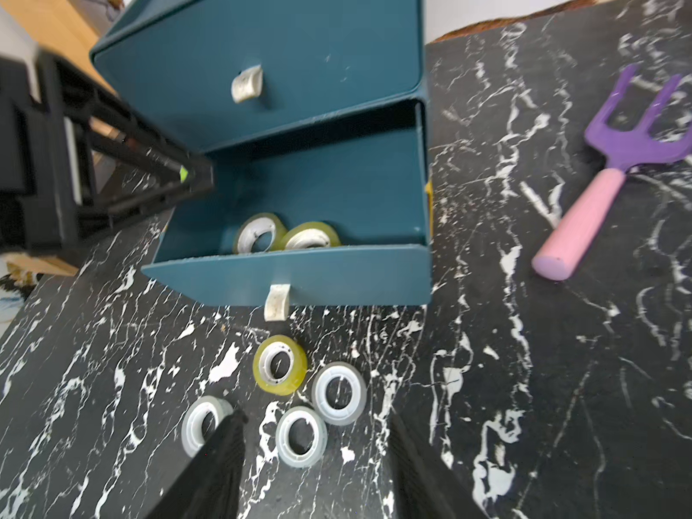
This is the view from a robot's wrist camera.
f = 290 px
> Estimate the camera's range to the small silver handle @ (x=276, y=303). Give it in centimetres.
About 17.6 centimetres.
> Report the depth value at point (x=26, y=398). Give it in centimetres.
About 34.6 centimetres.
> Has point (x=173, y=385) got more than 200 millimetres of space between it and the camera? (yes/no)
Yes.
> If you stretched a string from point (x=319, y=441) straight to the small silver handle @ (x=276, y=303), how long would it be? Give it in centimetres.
About 12.3 centimetres.
